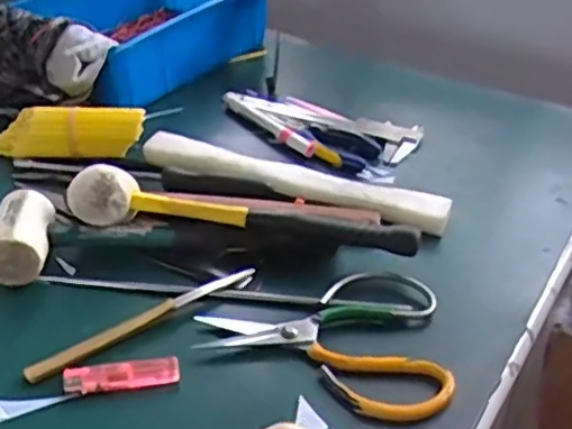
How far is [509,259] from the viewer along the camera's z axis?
647 mm

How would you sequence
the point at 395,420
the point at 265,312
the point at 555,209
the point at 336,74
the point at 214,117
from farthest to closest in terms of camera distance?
the point at 336,74
the point at 214,117
the point at 555,209
the point at 265,312
the point at 395,420

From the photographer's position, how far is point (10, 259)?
557mm

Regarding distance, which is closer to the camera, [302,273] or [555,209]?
[302,273]

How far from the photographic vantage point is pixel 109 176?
58.9 cm

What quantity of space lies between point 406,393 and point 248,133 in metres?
0.388

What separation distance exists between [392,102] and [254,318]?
1.618 feet

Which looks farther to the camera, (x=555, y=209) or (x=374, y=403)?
(x=555, y=209)

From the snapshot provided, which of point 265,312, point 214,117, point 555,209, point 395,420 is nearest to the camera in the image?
point 395,420

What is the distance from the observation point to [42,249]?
570 millimetres

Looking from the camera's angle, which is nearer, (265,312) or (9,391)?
(9,391)

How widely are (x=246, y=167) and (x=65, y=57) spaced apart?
23.2cm

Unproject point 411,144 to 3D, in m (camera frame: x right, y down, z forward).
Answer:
(0.133, -0.074, 0.765)

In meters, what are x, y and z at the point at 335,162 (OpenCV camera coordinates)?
(0.050, -0.053, 0.731)

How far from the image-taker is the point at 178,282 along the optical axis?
59.6 centimetres

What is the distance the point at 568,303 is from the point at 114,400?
76.0 centimetres

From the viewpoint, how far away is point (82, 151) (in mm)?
710

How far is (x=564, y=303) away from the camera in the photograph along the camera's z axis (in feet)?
3.405

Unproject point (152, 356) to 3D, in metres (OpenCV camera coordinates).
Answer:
(-0.095, 0.101, 0.513)

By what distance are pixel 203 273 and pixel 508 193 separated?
309mm

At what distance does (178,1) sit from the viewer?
104.5 centimetres

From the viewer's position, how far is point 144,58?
0.802 m

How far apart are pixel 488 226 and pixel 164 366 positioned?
34.0cm
